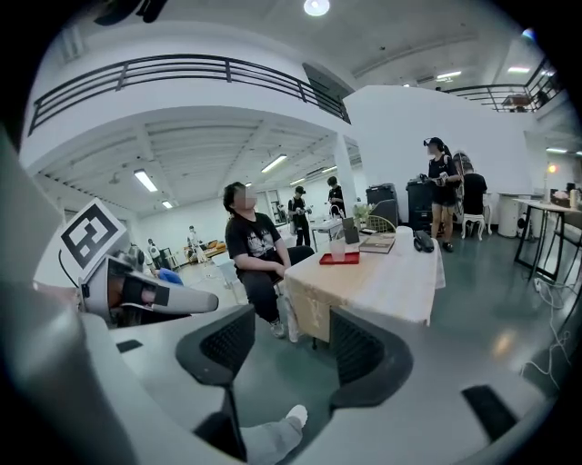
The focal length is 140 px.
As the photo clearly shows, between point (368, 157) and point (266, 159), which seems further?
point (266, 159)

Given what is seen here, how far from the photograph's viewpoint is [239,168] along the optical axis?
11.580 ft

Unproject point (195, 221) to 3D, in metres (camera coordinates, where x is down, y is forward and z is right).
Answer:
(-0.583, 4.681, -3.684)

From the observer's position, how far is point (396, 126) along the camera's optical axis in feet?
6.716

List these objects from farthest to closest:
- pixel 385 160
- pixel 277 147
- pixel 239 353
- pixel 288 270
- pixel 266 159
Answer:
pixel 266 159
pixel 277 147
pixel 385 160
pixel 288 270
pixel 239 353

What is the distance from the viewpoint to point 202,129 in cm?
161.0

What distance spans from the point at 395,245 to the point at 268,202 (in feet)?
15.987

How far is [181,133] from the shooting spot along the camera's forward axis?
4.853 feet

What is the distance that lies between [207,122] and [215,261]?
221.7 cm

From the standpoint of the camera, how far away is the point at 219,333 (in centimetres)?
5.9

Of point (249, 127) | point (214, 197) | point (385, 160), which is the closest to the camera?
point (249, 127)

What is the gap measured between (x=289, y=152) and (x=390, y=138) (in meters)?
2.568

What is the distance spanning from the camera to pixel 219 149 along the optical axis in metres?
2.389

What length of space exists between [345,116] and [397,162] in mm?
2000

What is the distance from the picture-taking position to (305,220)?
110.83 inches

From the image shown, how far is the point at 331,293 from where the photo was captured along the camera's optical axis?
43.9 cm

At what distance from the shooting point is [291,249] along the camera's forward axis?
46.58 inches

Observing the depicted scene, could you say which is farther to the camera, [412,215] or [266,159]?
[266,159]

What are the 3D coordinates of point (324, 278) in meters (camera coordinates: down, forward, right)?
(0.174, 0.542, 0.135)

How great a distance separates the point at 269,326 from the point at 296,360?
0.434m

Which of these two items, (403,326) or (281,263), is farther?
(281,263)

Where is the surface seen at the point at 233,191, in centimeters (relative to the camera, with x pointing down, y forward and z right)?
(-34.0, 96.4, -43.8)

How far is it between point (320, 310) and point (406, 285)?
323mm
